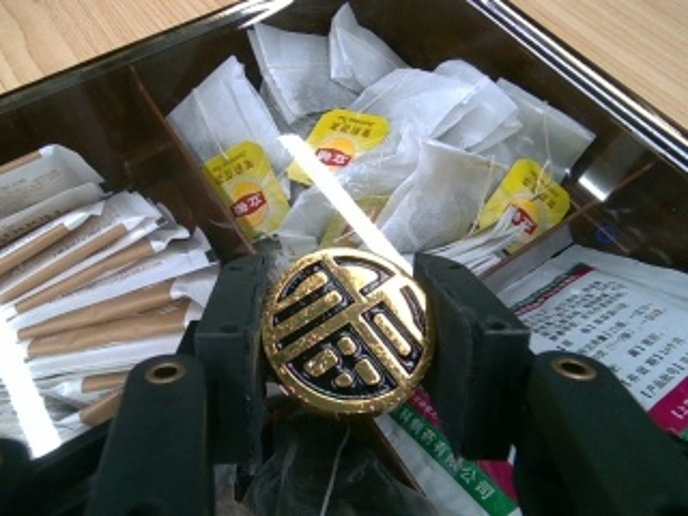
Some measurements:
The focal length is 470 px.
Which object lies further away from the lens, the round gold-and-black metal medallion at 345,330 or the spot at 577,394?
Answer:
the round gold-and-black metal medallion at 345,330
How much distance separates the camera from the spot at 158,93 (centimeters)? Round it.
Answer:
16 centimeters
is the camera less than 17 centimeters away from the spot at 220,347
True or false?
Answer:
true
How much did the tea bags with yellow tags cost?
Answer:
I can't tell what the tea bags cost from this photo.
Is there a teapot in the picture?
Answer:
No, there isn't.
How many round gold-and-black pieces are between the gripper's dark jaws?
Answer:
There is one round gold-and-black piece between the jaws.
